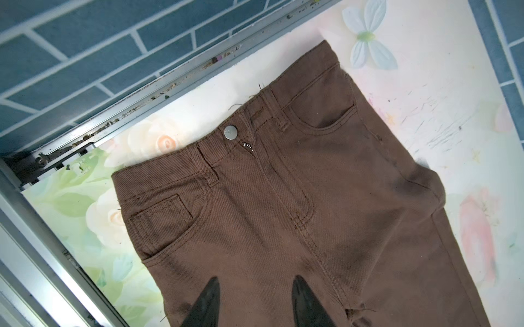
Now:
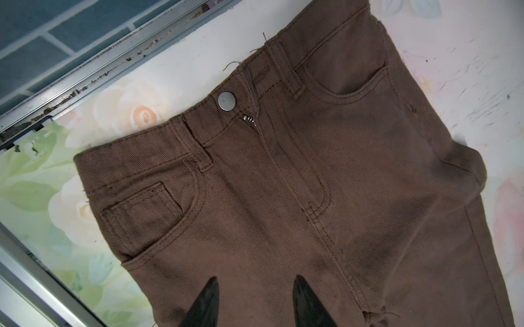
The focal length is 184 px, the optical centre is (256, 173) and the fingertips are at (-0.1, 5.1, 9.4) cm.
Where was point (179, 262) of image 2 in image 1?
[188, 261]
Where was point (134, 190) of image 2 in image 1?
[156, 200]
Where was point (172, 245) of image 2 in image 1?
[183, 246]
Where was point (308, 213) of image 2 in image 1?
[296, 222]
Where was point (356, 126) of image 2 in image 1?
[332, 152]
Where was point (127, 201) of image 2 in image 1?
[149, 210]
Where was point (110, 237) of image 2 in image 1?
[135, 238]
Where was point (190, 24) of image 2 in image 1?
[203, 73]
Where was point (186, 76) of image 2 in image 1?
[199, 113]
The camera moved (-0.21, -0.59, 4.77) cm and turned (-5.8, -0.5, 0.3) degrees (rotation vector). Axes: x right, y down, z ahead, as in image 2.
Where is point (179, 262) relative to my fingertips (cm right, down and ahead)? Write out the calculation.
In image 1: (188, 261)
Lens distortion: small
Corrected for the turn = (188, 261) rotated by (5.8, 0.5, -0.3) degrees = (193, 239)
Disparity in y = 239 - 262 = -23 px
Pixels from centre = 239 - 173 = 66 px
Depth = (focal length · move down - pixels from centre · move ahead) / disparity = (184 · (-0.59) - 66 · 4.77) / (-23) = (-108.56 - 314.82) / (-23) = -423.38 / (-23) = 18.4 cm
Right of the camera ≈ -7.7 cm
Down from the camera ≈ 8.3 cm
Offset = (right, down, depth) - fingertips = (-7.7, 8.3, 18.4) - (-0.1, 5.1, 9.4) = (-7.6, 3.2, 9.0) cm
Would the fingertips close on that exact spot? no
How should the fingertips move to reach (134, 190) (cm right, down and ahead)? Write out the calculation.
In image 1: (156, 200)
Lens distortion: small
Corrected for the turn = (156, 200) rotated by (5.8, 0.5, -0.3) degrees = (159, 182)
Disparity in x = 159 - 134 = 25 px
Pixels from centre = 159 - 256 = -97 px
Depth = (focal length · move right - pixels from centre · move ahead) / disparity = (184 · (-0.21) - (-97) · 4.77) / 25 = (-38.64 - (-462.69)) / 25 = 424.05 / 25 = 17.0 cm
Right of the camera ≈ -11.3 cm
Down from the camera ≈ 1.4 cm
Offset = (right, down, depth) - fingertips = (-11.3, 1.4, 17.0) - (-0.1, 5.1, 9.4) = (-11.2, -3.7, 7.6) cm
Would the fingertips close on that exact spot? no
